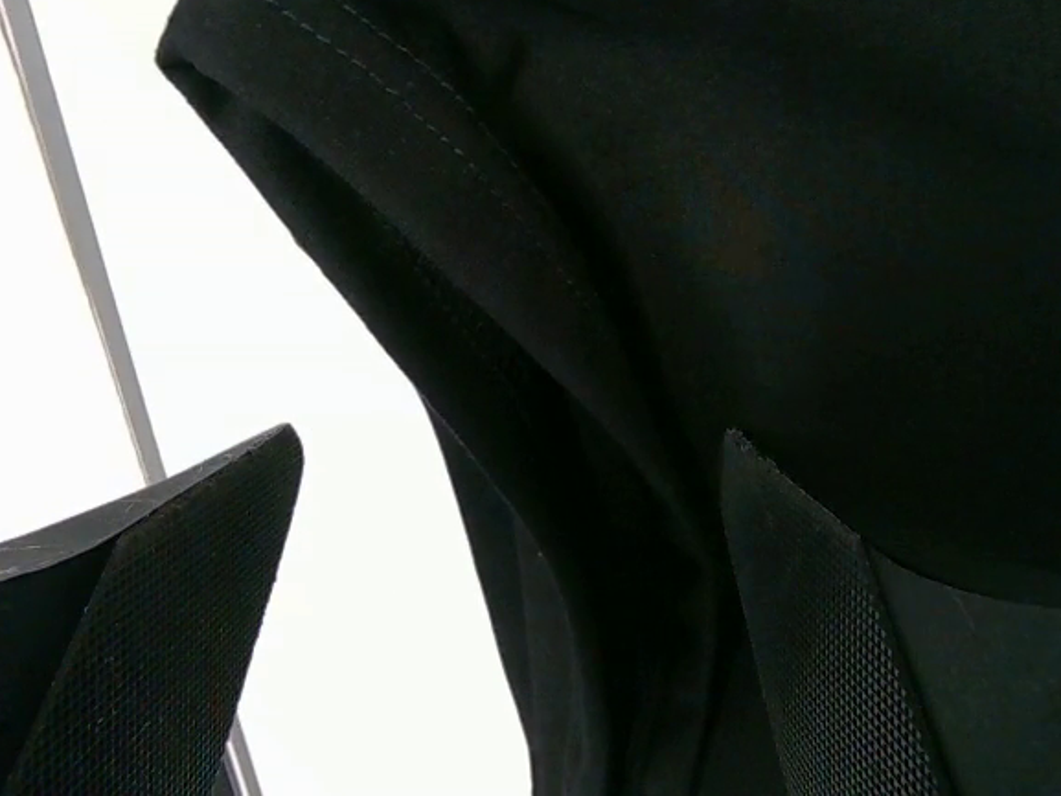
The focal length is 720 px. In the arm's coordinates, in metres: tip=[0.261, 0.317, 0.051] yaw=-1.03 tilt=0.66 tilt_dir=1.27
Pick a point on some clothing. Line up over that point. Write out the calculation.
Clothing: at (655, 184)
Going straight down, the gripper lands at: (506, 442)
Offset right in the picture: about 0.021 m
Offset up in the picture: about 0.050 m
Picture right, in the arm's axes = (cos(yaw), sin(yaw)) = (cos(-1.03), sin(-1.03)) = (0.515, -0.857)
Picture up, in the arm's axes = (-sin(yaw), cos(yaw)) = (0.857, 0.515)
Move = offset right * picture right + offset up * picture up = 0.021 * (0.515, -0.857) + 0.050 * (0.857, 0.515) = (0.054, 0.008) m
Target = tip + move = (0.261, 0.317) + (0.054, 0.008) = (0.315, 0.325) m
Distance to move = sqrt(0.054^2 + 0.008^2) = 0.055 m
Lined up before the move (within 0.02 m)? 0.055 >= 0.02, so no
